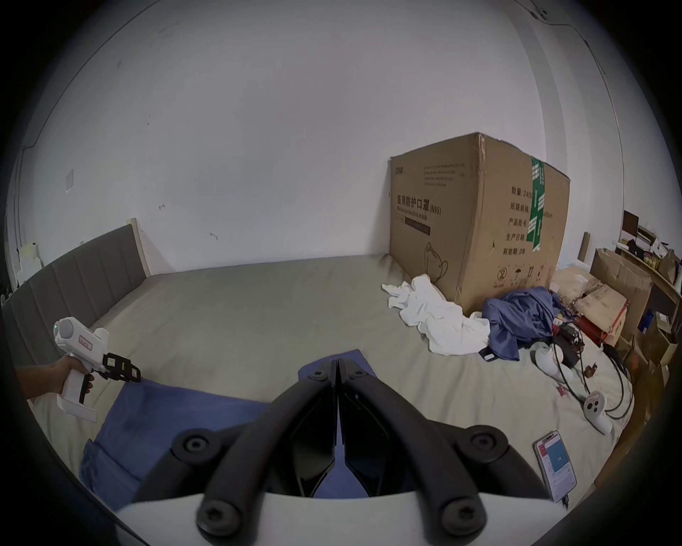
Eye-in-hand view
[request] What's the length of the vector from the surface at (290, 376) to the surface at (269, 389) in m? A rough figure will do.
[reply] approx. 0.05 meters
[request] What's the length of the vector from the surface at (477, 233) to the surface at (357, 325) in m? A rough figure will do.
[reply] approx. 0.38 meters
[request] What's the length of the vector from the surface at (483, 315) to the surface at (299, 328) in m? A rough figure will do.
[reply] approx. 0.47 meters
[request] I need to know: is the surface at (299, 328) nearer the camera than the surface at (269, 389) is? (yes/no)
[reply] no
[request] Find the depth of the surface at (483, 315). I need it in m. A rough figure will do.
[reply] approx. 0.42 meters
